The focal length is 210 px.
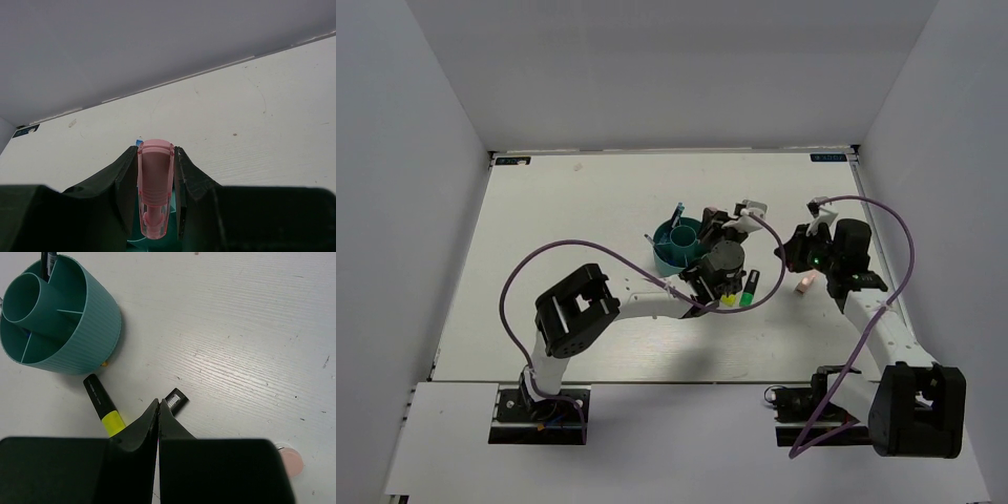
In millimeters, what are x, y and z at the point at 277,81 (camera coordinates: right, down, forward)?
(244, -101, 439)

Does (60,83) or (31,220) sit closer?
(31,220)

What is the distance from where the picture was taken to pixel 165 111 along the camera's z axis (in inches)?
19.83

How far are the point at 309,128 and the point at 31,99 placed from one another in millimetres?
752

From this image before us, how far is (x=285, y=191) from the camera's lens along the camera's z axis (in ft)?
0.109

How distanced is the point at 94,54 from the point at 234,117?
39.0cm

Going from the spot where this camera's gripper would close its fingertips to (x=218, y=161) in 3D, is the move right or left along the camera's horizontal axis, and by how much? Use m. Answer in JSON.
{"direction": "right", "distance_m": 0.103}

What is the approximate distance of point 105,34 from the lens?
19.82 inches

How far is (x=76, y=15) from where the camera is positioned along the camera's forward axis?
0.469 m

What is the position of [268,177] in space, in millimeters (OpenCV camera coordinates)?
(163, 77, 319)

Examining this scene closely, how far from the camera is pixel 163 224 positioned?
0.163 m

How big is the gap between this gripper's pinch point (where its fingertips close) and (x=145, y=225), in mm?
63

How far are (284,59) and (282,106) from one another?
150 millimetres

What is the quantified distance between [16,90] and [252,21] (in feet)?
2.291

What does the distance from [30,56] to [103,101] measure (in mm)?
229

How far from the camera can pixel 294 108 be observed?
381 mm

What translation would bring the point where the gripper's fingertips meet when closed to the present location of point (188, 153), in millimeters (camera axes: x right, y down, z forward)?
(51, 31, 236)

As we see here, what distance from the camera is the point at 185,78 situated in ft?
1.931

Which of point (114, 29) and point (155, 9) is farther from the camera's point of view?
point (114, 29)

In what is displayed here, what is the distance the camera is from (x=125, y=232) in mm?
92

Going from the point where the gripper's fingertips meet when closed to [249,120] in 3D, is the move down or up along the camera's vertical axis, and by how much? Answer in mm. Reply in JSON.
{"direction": "up", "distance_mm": 31}

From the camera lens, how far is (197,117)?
1.489 ft

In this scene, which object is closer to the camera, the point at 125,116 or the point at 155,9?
the point at 155,9

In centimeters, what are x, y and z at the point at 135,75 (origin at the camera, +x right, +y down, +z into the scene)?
(-8.2, -15.2, 59.5)

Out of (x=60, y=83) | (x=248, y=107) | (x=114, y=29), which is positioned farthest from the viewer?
(x=60, y=83)

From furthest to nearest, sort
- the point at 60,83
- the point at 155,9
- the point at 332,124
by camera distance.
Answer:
the point at 60,83
the point at 155,9
the point at 332,124

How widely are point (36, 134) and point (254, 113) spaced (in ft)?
2.104
